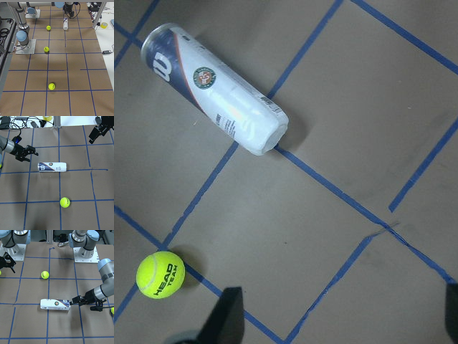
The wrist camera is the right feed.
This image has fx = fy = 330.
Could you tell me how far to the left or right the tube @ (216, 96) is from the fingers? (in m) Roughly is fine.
Left: 0.15 m.
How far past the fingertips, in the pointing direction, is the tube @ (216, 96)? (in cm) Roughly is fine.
About 28 cm.
